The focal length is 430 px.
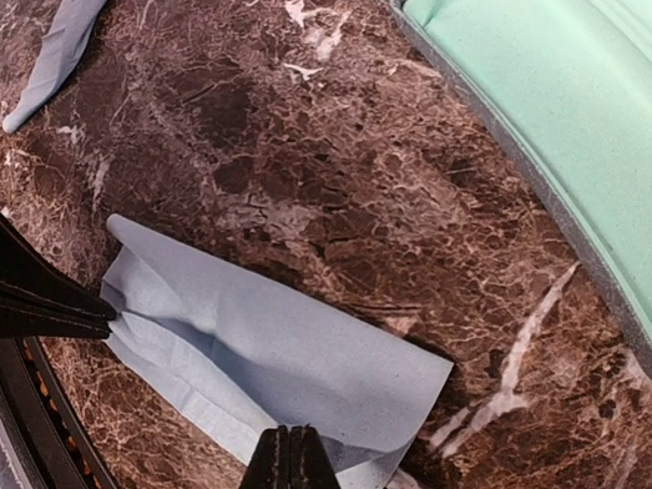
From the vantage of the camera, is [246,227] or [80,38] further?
[80,38]

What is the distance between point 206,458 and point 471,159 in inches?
5.48

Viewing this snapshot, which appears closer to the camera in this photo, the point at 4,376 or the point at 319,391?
the point at 319,391

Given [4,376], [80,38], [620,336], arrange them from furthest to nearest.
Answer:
[80,38]
[4,376]
[620,336]

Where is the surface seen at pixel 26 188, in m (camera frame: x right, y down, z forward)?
(-0.176, -0.032, 0.208)

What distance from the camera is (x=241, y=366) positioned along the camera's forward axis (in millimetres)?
138

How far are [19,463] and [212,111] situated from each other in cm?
20.5

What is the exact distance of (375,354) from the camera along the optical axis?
12.8 cm

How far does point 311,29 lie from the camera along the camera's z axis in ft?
0.551

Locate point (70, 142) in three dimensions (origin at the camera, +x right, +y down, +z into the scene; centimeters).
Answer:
(-14.1, -5.6, 20.2)

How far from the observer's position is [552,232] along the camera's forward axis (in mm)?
121

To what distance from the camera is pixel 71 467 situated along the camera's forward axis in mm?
154

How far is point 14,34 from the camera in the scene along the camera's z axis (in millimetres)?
278

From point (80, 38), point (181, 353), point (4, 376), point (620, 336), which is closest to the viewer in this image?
point (620, 336)

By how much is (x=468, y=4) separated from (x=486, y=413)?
14.7 centimetres

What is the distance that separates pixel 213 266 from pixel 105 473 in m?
0.105

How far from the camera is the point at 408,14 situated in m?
0.145

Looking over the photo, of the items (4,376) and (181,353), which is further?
(4,376)

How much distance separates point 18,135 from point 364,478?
0.282 meters

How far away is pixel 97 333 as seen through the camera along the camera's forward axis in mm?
142

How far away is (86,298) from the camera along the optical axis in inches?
5.35

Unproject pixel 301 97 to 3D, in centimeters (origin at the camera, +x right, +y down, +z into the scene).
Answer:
(-0.9, -5.7, 16.1)

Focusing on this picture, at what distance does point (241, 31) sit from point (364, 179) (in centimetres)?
9.9
